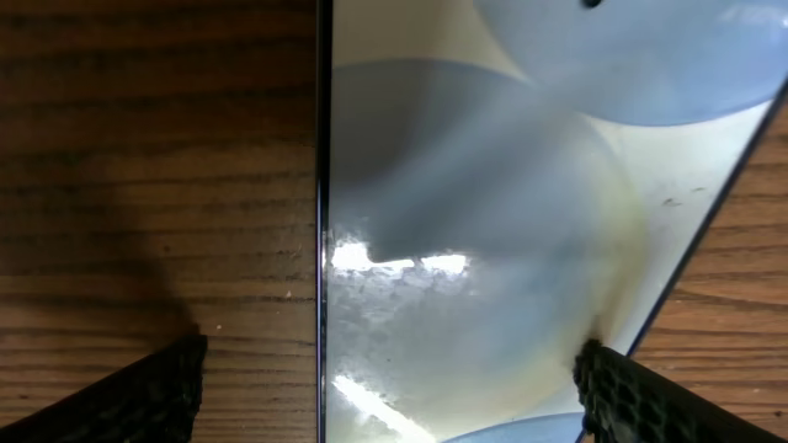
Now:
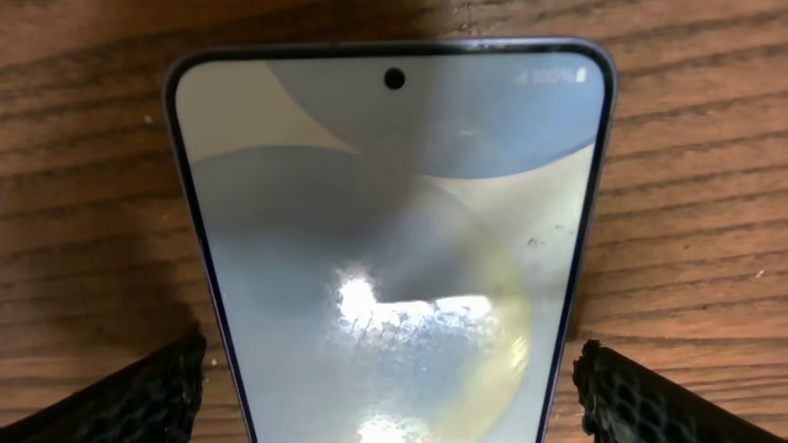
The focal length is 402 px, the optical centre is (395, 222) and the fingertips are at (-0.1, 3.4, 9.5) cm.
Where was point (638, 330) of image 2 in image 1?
[725, 291]
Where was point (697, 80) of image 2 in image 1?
out of view
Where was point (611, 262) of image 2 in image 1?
[724, 218]
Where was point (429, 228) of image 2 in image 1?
[569, 179]
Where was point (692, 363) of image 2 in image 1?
[764, 328]
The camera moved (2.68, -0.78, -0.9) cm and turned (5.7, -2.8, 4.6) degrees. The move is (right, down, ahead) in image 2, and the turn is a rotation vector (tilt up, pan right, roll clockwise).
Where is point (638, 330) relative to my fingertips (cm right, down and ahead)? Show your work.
Match in image 1: (725, 291)
Lens distortion: small
With the camera's turn undone = (725, 291) rotated by (-5.7, 2.8, -4.6) degrees = (773, 307)
Parallax in x = 773 − 638 = 135 px
Pixels from centre = 773 − 395 = 378 px
Depth = (focal length × move right − pixels from centre × move ahead) / parallax = (402 × 2.68 − 378 × (-0.9)) / 135 = (1077.36 − (-340.2)) / 135 = 1417.56 / 135 = 10.5 cm
Right of the camera = (x − centre x) × depth / focal length = (638 − 395) × 10.5 / 402 = 6.3 cm
Down from the camera = (y − centre y) × depth / focal length = (330 − 222) × 10.5 / 402 = 2.8 cm
From the fingertips = (right, down, depth) − fingertips = (6.3, 2.8, 10.5) − (-0.1, 3.4, 9.5) = (6.4, -0.6, 1.0) cm
Between the fingers? no
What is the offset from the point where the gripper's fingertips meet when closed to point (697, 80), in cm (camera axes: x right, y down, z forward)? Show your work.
Match in image 1: out of view, so can't triangulate
Depth ≈ 7.6 cm
Right of the camera = (x − centre x) × depth / focal length = (697 − 395) × 7.6 / 402 = 5.7 cm
Down from the camera = (y − centre y) × depth / focal length = (80 − 222) × 7.6 / 402 = -2.7 cm
From the fingertips = (right, down, depth) − fingertips = (5.7, -2.7, 7.6) − (-0.1, 3.4, 9.5) = (5.8, -6.1, -1.9) cm
Between the fingers? no
